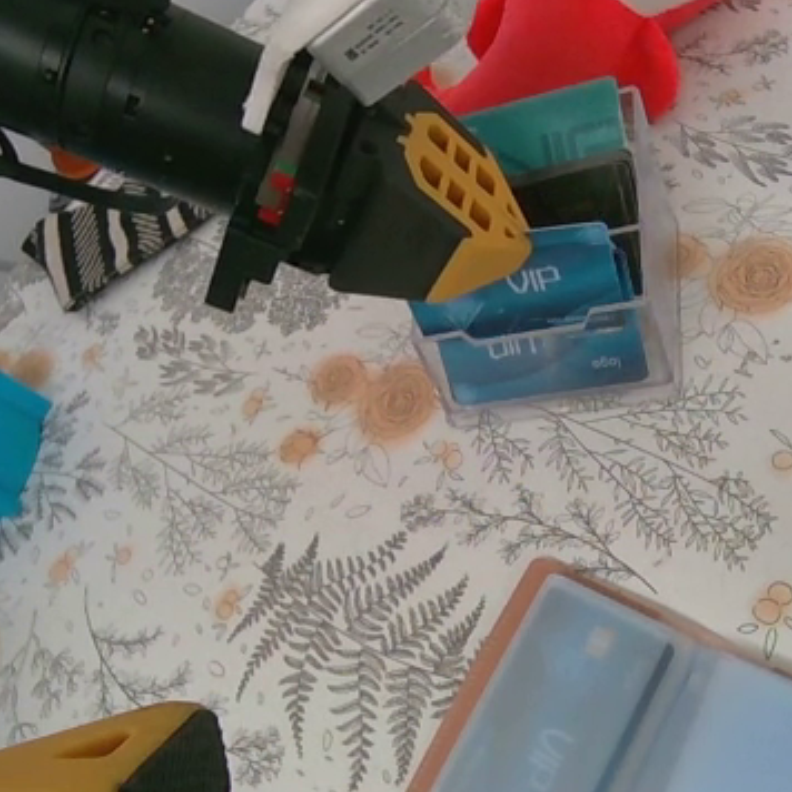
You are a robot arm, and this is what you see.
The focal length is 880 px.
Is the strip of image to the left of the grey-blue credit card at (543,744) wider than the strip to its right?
Yes
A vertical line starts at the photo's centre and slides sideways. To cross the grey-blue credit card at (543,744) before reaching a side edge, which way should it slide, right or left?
Right
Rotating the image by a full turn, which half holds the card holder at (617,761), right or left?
Right
